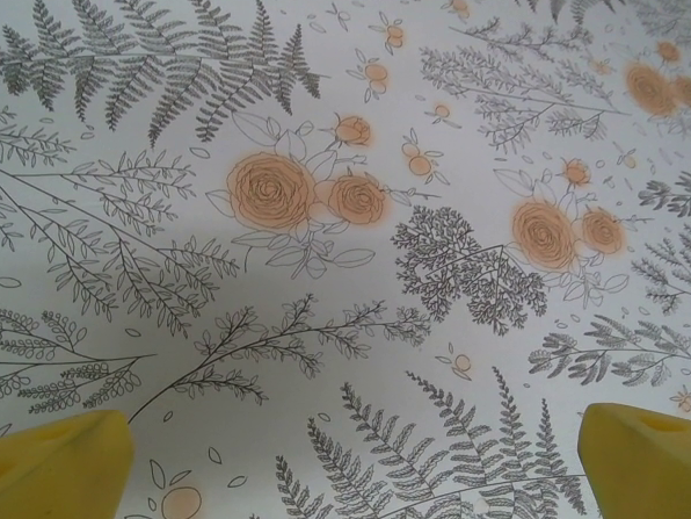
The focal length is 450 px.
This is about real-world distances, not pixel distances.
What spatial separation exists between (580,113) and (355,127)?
0.521ft

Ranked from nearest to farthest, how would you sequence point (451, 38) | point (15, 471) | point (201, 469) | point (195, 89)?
point (15, 471) < point (201, 469) < point (195, 89) < point (451, 38)

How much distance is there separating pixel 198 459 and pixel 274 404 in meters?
0.032

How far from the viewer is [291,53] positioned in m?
0.239

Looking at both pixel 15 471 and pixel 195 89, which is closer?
pixel 15 471

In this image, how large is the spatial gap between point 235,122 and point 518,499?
208 mm

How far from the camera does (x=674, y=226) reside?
0.275m

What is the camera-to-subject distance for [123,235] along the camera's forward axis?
0.180 metres

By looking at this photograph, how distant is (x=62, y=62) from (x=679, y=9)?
0.458m

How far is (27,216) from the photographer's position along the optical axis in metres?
0.173

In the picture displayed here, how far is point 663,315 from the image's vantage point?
0.246 meters

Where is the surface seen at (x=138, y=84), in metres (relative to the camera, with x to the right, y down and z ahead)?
(-0.095, -0.081, 0.207)

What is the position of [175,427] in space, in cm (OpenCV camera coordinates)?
(-6.1, 6.0, 16.1)

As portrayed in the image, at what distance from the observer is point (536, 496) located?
188 mm

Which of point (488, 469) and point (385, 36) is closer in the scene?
point (488, 469)

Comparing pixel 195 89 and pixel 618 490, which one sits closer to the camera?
pixel 618 490

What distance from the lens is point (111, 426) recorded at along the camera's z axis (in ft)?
0.287

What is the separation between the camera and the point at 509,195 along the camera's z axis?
0.807 feet

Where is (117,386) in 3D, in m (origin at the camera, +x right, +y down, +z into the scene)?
(-0.082, 0.045, 0.161)

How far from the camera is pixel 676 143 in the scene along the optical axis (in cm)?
30.7

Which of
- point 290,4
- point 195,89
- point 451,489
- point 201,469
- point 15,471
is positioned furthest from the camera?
point 290,4

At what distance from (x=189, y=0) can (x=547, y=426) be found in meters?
0.273

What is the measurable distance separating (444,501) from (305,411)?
6.6 centimetres
